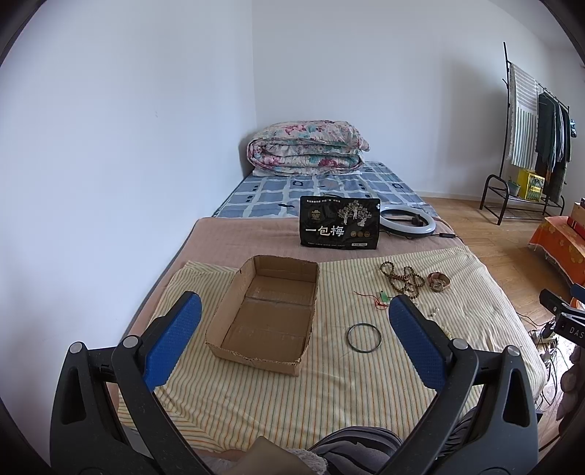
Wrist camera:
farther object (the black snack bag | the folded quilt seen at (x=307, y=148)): The folded quilt.
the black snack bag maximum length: 23.4 centimetres.
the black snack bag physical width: 15.0 centimetres.
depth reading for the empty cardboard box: 45.4 centimetres.
